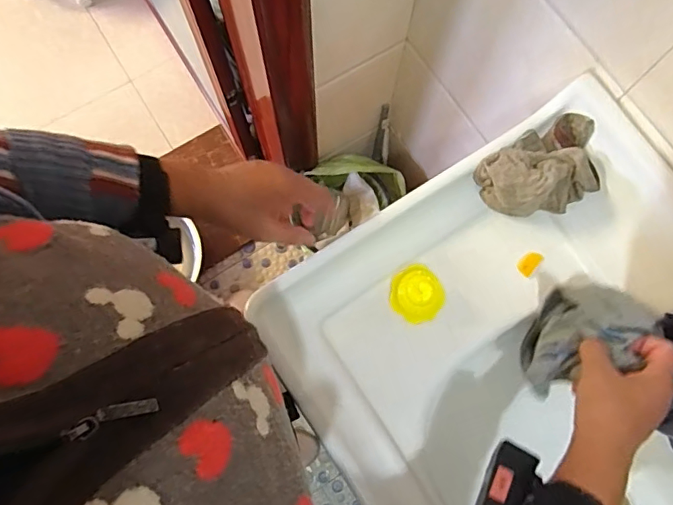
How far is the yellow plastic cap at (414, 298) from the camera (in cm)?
59.4
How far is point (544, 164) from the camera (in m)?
0.572
